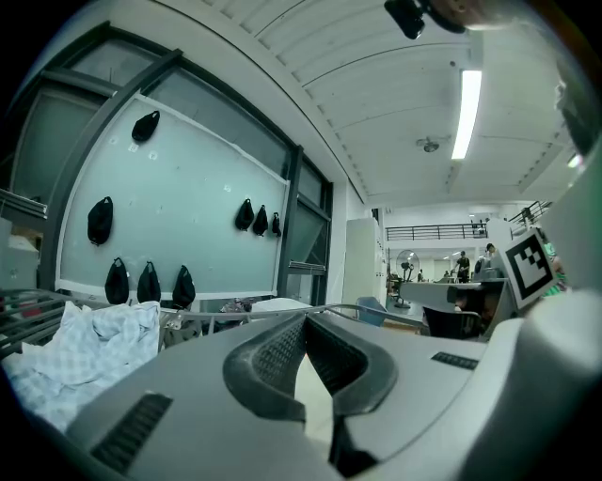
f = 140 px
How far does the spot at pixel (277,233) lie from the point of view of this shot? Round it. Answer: It's 1.4 m away.
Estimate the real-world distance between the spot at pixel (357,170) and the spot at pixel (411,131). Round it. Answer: They're about 1.1 m apart.
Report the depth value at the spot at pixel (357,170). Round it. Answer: Roughly 2.3 m.
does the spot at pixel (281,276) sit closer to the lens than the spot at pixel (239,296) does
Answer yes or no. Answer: No
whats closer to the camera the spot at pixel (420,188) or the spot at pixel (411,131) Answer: Pretty sure it's the spot at pixel (411,131).
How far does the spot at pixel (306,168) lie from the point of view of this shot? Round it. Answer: Somewhere near 2.0 m.
